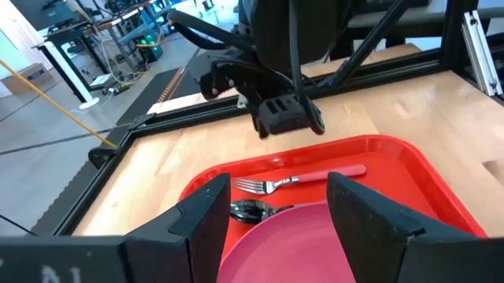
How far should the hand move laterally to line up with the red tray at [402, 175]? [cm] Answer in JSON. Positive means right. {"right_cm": 18.8}
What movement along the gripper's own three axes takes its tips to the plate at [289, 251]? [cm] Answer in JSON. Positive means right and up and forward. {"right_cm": 3.0, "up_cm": -16.1, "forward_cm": 13.6}
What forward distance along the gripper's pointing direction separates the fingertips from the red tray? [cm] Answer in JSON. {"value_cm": 21.0}
